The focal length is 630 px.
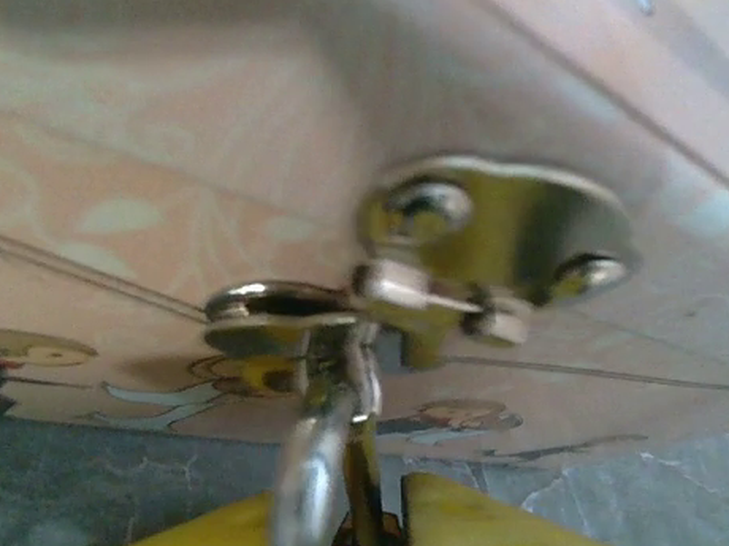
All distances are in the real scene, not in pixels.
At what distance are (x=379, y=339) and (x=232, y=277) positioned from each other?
19 mm

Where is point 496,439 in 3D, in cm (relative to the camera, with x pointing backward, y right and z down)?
(-12.0, 2.5, 3.2)

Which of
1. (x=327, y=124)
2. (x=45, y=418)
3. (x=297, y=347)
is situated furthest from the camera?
(x=45, y=418)

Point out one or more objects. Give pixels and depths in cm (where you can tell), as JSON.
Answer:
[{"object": "padlock", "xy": [317, 470]}, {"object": "metal hasp", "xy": [490, 238], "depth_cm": 5.4}]

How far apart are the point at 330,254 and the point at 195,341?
0.075 ft

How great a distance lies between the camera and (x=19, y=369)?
0.073 meters

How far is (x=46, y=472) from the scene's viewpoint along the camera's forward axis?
0.286ft

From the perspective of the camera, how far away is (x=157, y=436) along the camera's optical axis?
0.326ft

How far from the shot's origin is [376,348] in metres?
0.071

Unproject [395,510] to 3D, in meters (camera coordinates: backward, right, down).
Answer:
(-0.123, 0.006, 0.047)

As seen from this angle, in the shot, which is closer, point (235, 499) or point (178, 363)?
point (178, 363)

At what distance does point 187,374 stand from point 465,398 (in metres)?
0.041

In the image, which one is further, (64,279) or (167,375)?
(167,375)

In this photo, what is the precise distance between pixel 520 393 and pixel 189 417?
0.050 m

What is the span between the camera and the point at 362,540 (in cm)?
8.6

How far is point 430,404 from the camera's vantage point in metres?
0.095

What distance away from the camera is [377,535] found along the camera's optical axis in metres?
0.086

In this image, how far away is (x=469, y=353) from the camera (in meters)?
0.077
